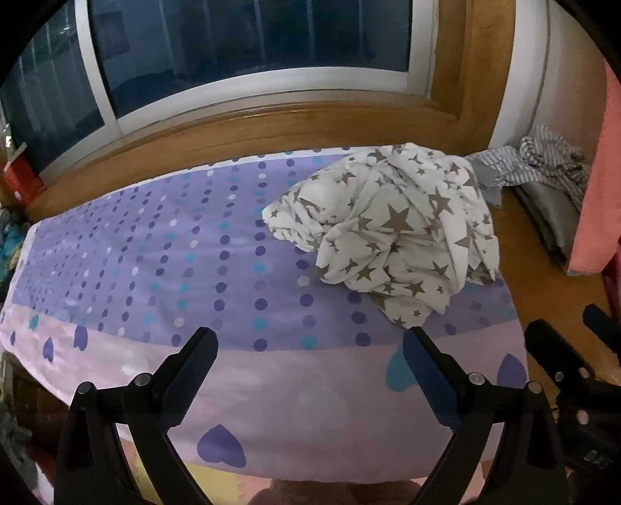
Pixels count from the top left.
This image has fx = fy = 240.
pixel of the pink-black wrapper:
No pink-black wrapper in this image.
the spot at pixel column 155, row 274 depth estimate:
24.1 centimeters.
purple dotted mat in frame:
Yes.
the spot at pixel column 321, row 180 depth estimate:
19.6 centimeters.
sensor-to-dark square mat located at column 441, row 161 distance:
Not in the image.
